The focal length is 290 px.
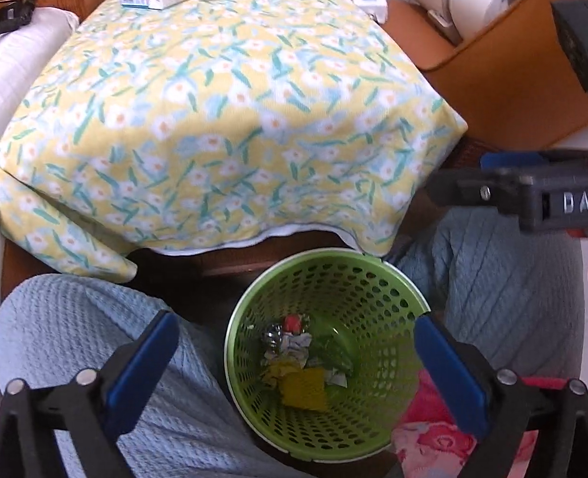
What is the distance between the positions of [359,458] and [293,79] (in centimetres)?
37.9

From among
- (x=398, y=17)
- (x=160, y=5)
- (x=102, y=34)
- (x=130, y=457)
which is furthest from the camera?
(x=398, y=17)

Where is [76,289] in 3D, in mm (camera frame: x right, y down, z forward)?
(-160, 37, 169)

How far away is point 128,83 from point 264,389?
1.615 feet

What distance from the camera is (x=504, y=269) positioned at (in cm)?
22.2

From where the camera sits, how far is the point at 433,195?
0.474 ft

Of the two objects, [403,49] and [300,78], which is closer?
[300,78]

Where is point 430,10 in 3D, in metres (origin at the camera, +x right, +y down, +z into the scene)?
(0.250, -0.419, 0.370)

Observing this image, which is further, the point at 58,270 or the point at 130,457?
the point at 58,270

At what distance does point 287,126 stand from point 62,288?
20.4 cm

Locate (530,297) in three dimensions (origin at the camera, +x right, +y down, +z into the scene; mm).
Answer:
(209, 52, 192)

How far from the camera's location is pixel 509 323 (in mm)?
200

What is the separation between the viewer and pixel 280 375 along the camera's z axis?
1.643 ft

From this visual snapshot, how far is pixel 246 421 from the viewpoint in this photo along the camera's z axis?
10.58 inches

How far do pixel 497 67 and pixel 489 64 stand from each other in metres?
0.01

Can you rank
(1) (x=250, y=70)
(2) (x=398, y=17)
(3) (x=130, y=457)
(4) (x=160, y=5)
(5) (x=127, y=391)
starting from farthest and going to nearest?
1. (2) (x=398, y=17)
2. (4) (x=160, y=5)
3. (1) (x=250, y=70)
4. (3) (x=130, y=457)
5. (5) (x=127, y=391)

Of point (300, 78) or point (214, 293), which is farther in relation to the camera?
point (214, 293)

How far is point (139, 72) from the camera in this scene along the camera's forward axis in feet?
0.60

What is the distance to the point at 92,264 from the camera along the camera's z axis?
0.766ft

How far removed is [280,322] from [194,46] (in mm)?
482

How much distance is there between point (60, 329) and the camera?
13.5cm

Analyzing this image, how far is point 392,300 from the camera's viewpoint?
39.9 cm

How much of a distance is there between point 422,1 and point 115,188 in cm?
61.7
